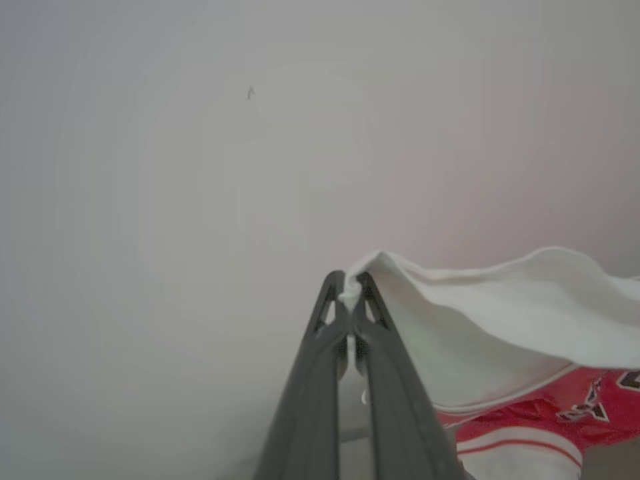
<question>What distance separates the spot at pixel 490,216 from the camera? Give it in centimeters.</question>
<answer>42.1 cm</answer>
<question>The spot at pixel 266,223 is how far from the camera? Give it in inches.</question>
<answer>15.6 in</answer>
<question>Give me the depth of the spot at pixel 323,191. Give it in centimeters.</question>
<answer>39.4 cm</answer>
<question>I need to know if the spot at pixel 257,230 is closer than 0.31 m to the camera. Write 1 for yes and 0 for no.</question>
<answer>0</answer>
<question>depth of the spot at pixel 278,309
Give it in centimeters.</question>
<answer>43.4 cm</answer>
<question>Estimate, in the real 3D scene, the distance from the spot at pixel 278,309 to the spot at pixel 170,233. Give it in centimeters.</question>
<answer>15.8 cm</answer>
